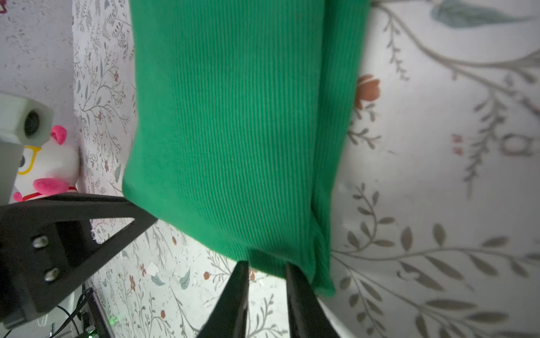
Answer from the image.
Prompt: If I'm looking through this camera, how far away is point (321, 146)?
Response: Roughly 8.1 centimetres.

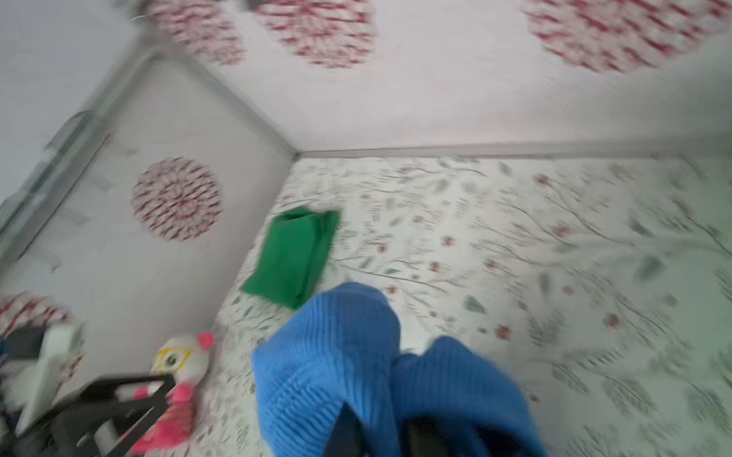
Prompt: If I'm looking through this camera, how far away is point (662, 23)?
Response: Roughly 27.9 centimetres.

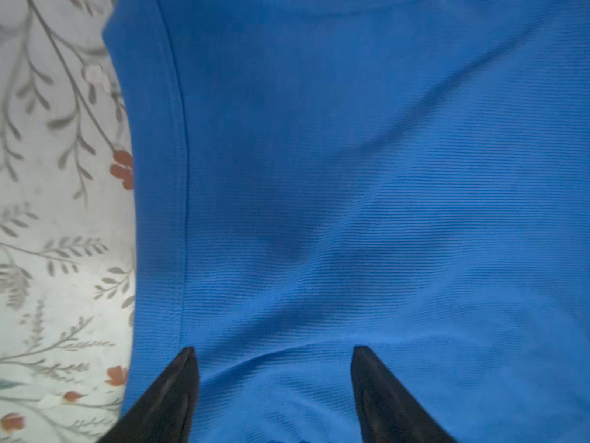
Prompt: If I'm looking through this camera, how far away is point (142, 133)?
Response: Roughly 10.9 centimetres.

